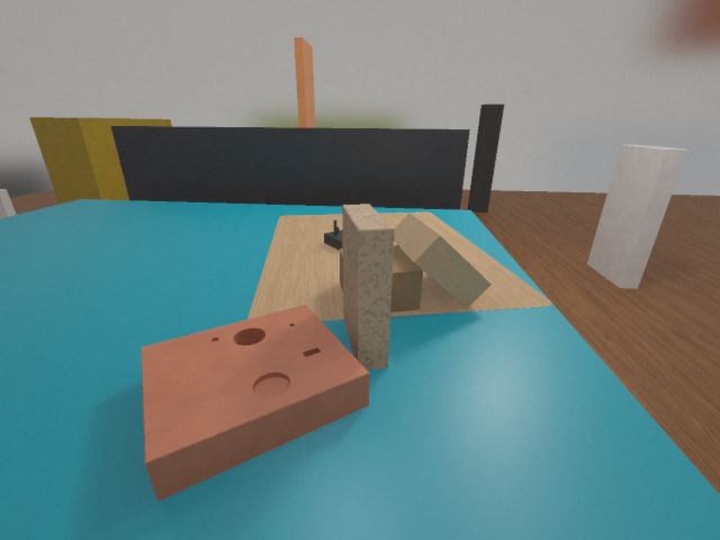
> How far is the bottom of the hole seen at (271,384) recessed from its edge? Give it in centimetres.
0.5cm
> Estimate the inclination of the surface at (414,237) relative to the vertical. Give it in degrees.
42 degrees
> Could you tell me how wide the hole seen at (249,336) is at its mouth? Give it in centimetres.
2.8cm
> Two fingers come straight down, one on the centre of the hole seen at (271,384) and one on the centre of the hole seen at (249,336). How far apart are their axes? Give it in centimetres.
7.1cm
